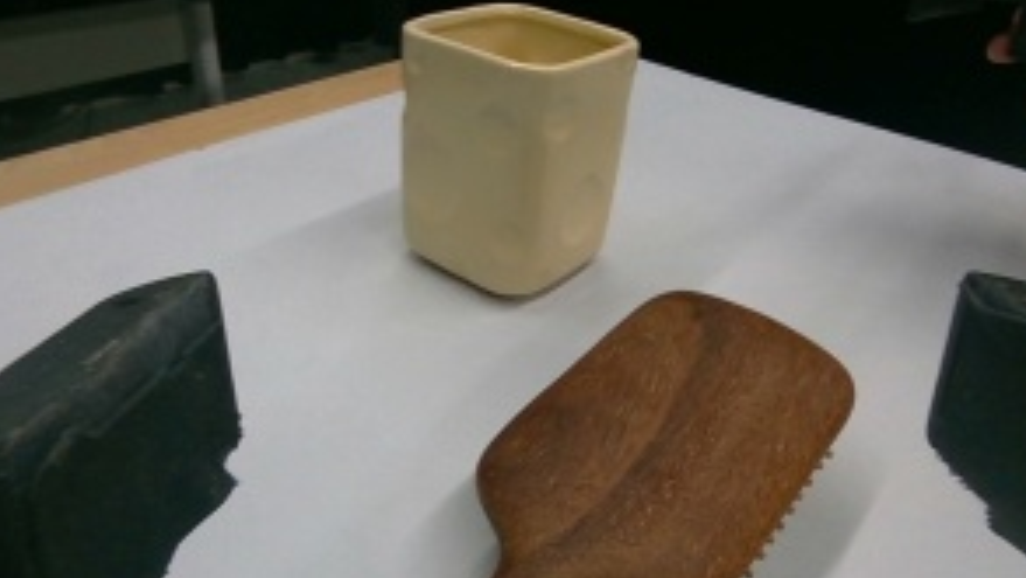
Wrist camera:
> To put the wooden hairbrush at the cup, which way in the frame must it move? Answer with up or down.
up
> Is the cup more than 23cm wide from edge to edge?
no
